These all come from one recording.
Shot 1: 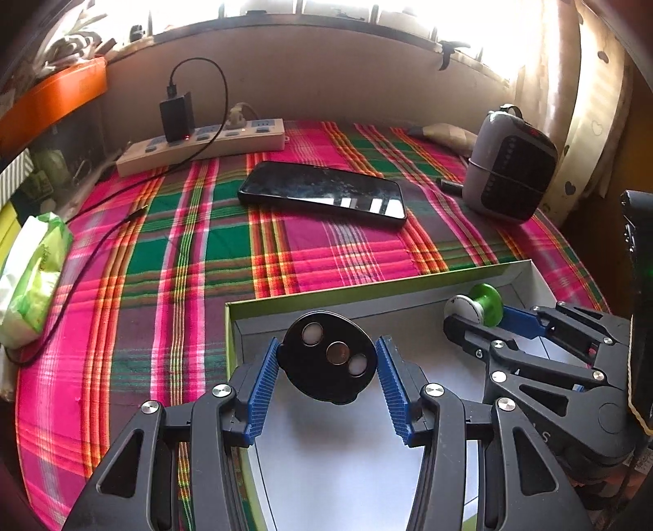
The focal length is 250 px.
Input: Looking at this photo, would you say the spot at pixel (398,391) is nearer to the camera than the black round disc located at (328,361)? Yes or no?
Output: yes
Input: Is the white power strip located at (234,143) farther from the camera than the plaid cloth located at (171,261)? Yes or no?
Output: yes
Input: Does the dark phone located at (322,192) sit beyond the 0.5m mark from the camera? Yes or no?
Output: no
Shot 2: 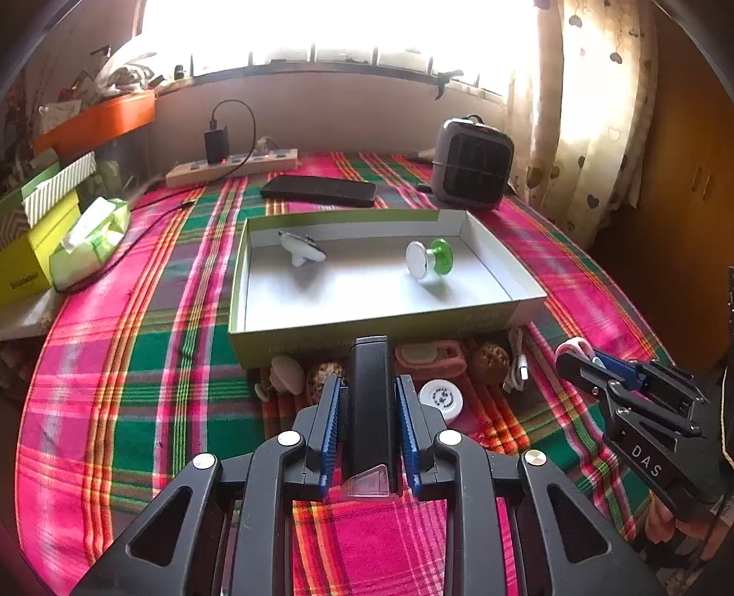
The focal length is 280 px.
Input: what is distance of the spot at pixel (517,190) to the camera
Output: 0.541m
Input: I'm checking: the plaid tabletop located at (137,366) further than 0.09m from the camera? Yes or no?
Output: yes
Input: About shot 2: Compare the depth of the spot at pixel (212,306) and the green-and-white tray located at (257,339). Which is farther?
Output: the spot at pixel (212,306)
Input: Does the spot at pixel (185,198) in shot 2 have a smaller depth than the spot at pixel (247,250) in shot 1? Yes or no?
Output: no
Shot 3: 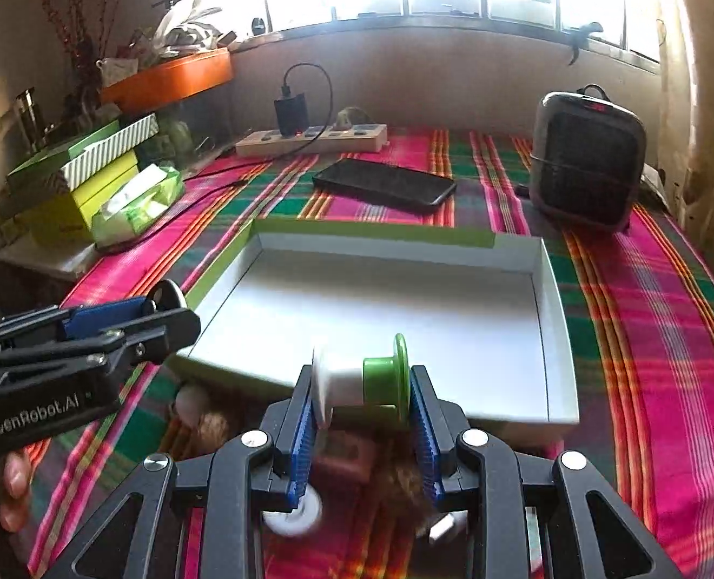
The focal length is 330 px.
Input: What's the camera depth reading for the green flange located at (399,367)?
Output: 0.100m
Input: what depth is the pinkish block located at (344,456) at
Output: 0.141m
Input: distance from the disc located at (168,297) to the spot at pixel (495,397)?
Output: 0.187m
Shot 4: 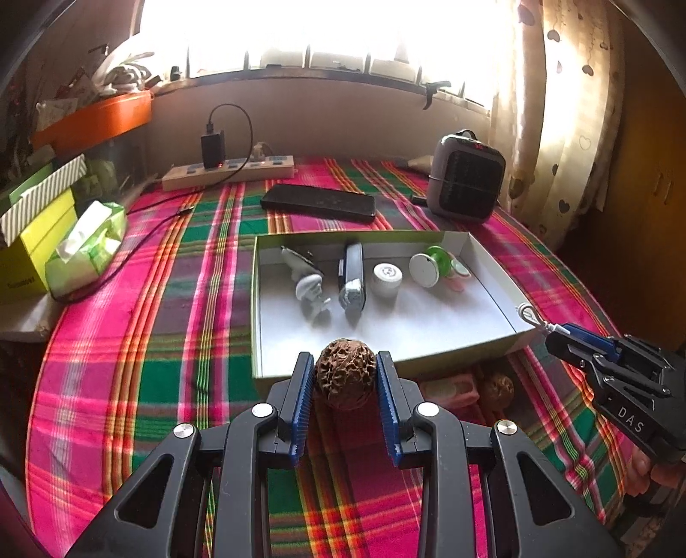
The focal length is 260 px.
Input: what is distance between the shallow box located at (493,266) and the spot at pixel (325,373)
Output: 0.230m
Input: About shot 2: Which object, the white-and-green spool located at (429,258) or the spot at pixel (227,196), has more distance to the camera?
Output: the spot at pixel (227,196)
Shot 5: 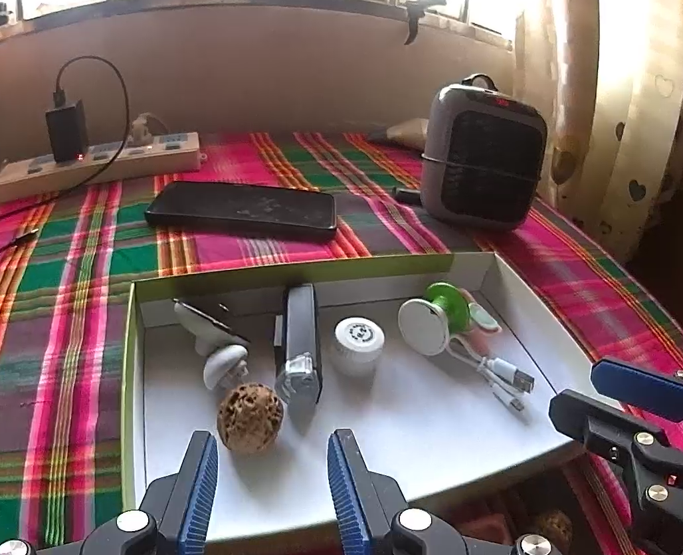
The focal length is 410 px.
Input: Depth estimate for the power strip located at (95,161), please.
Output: 0.377m
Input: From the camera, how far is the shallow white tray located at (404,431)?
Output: 0.190m
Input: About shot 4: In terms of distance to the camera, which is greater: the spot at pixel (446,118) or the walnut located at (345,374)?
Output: the spot at pixel (446,118)
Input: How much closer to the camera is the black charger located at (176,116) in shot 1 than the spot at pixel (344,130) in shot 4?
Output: 0.295m
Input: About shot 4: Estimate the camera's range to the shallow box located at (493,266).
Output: 0.250m
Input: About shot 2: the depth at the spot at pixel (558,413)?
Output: 0.166m
